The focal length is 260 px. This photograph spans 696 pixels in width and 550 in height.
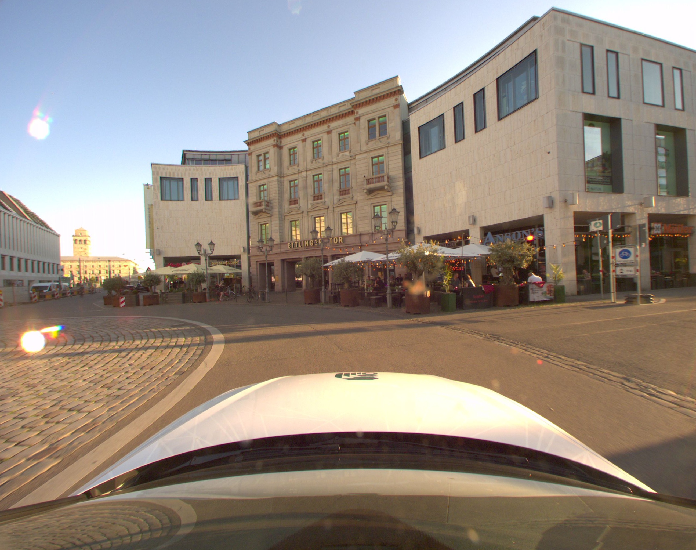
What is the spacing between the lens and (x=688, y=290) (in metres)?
13.1

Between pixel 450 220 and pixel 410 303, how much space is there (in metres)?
10.7

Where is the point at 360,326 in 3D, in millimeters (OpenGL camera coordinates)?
(229, -1550, -7721)

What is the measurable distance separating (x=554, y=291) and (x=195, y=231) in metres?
31.3

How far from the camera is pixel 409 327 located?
288 inches

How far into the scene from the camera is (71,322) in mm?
10558

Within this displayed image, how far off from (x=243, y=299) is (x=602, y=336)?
803 inches

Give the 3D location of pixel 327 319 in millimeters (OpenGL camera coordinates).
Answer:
(-904, -1608, -9160)

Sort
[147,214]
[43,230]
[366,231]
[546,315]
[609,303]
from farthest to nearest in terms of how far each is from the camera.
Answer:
[43,230]
[147,214]
[366,231]
[609,303]
[546,315]

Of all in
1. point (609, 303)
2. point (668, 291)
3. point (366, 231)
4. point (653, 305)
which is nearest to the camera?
point (653, 305)

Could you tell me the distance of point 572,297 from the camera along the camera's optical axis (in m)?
12.1

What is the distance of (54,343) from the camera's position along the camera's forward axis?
21.6ft

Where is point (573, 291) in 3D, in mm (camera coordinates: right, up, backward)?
(10917, -866, -12866)

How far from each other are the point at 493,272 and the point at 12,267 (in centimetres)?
6596

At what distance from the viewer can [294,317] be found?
389 inches

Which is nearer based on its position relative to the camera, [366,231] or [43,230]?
[366,231]

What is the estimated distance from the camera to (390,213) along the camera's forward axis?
37.5ft

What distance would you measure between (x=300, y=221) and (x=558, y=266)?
20.9m

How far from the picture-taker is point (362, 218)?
880 inches

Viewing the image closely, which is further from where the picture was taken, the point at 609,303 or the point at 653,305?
the point at 609,303

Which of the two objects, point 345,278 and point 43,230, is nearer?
point 345,278

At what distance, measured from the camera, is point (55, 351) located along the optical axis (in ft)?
19.4

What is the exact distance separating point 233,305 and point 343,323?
36.6 feet
